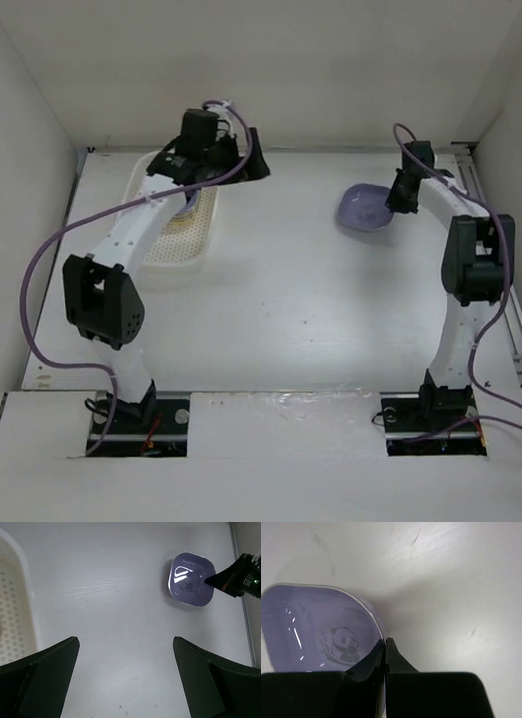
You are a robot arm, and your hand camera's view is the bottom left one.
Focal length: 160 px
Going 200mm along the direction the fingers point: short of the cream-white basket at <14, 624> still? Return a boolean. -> False
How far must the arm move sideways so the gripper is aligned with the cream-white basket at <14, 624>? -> 212mm to the left.
